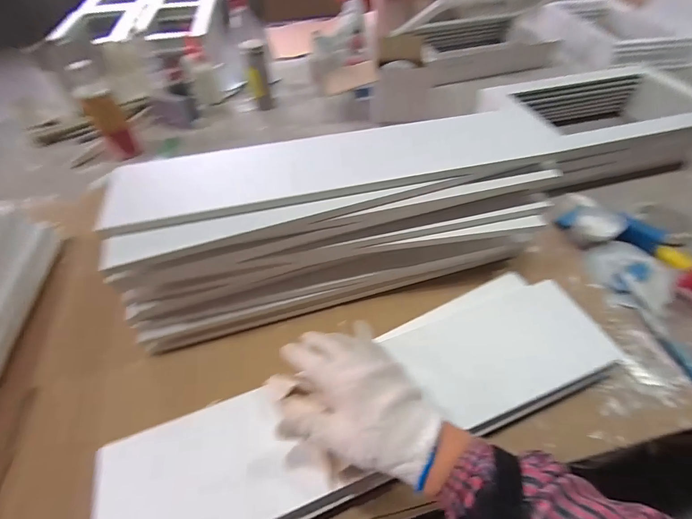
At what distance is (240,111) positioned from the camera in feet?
3.002

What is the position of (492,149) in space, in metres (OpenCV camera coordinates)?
(0.323, -0.243, 0.758)

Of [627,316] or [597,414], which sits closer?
[597,414]

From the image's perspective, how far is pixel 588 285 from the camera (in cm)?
51.6

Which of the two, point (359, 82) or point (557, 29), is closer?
point (359, 82)

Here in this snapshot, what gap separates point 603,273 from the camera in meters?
0.528

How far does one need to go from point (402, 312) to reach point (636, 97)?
2.749 ft

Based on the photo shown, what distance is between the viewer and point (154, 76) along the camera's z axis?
97.4 centimetres

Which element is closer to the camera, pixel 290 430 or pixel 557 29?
pixel 290 430

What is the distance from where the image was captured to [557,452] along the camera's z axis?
1.222 ft

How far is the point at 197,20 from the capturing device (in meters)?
1.277

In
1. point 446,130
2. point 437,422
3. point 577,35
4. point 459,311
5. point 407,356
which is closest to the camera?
point 437,422

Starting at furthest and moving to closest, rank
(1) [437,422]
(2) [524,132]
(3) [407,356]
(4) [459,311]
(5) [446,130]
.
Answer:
(5) [446,130] → (2) [524,132] → (4) [459,311] → (3) [407,356] → (1) [437,422]

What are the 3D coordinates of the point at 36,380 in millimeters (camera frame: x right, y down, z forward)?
(-403, 157, 447)

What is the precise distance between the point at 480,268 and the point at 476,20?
0.847 meters

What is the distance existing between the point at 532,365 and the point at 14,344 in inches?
26.02

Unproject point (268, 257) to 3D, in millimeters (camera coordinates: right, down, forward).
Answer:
(-117, -3, 517)

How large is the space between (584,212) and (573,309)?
235 millimetres

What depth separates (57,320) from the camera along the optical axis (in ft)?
1.654

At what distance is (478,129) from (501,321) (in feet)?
1.667

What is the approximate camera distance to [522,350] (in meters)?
0.407

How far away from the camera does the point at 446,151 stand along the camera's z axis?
80.8 centimetres

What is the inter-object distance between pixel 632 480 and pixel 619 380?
0.976 m
